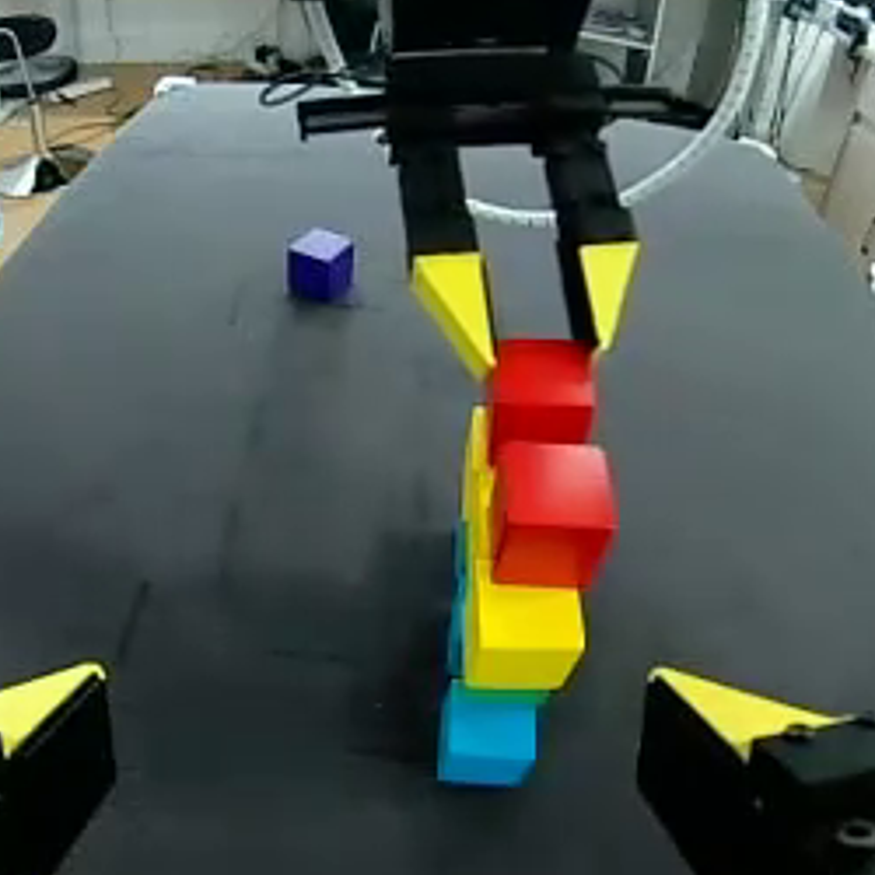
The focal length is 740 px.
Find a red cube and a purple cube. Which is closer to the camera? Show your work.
Red cube: at (554, 519), depth ≈ 19.3 cm
Purple cube: at (320, 257), depth ≈ 43.9 cm
Compare the depths: 19.3 < 43.9
Closer to the camera: red cube
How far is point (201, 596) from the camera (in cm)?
30.2
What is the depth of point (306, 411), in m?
0.387
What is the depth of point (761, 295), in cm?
50.1
